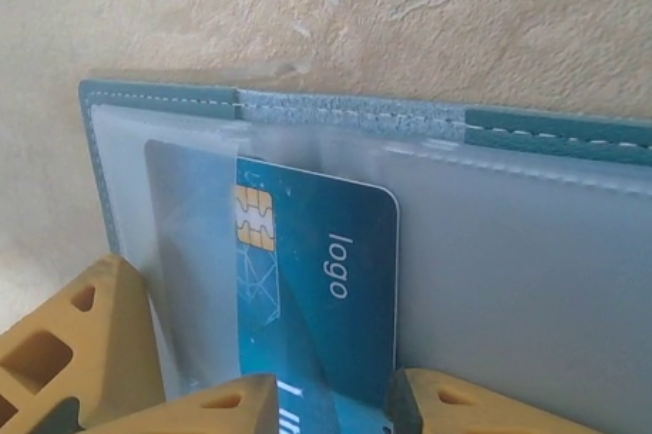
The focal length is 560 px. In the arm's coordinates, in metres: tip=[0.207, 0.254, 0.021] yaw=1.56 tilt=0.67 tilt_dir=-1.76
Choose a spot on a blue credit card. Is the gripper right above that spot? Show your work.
Blue credit card: pixel (315, 285)
Spot straight below the gripper: (363, 378)
Offset right in the image ≈ -0.010 m
Offset up in the image ≈ 0.015 m
Image right, in the arm's axes = (cos(yaw), sin(yaw)) = (cos(1.56), sin(1.56)) = (0.011, 1.000)
Image up, in the arm's axes = (-sin(yaw), cos(yaw)) = (-1.000, 0.011)
Move = offset right × image right + offset up × image up = -0.010 × (0.011, 1.000) + 0.015 × (-1.000, 0.011) = (-0.015, -0.010) m
Goal = tip + move = (0.207, 0.254) + (-0.015, -0.010) = (0.192, 0.244) m
Distance to move = √((-0.015)² + (-0.010)²) = 0.018 m
Lined up (within 0.02 m)? 0.018 < 0.02, so yes
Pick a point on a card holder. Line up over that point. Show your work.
Card holder: pixel (598, 135)
Spot straight below the gripper: (363, 378)
Offset right in the image ≈ 0.031 m
Offset up in the image ≈ 0.048 m
Image right, in the arm's axes = (cos(yaw), sin(yaw)) = (cos(1.56), sin(1.56)) = (0.011, 1.000)
Image up, in the arm's axes = (-sin(yaw), cos(yaw)) = (-1.000, 0.011)
Move = offset right × image right + offset up × image up = 0.031 × (0.011, 1.000) + 0.048 × (-1.000, 0.011) = (-0.048, 0.032) m
Goal = tip + move = (0.207, 0.254) + (-0.048, 0.032) = (0.159, 0.286) m
Distance to move = √((-0.048)² + 0.032²) = 0.058 m
Lined up before moving (within 0.02 m)? 0.058 ≥ 0.02, so no
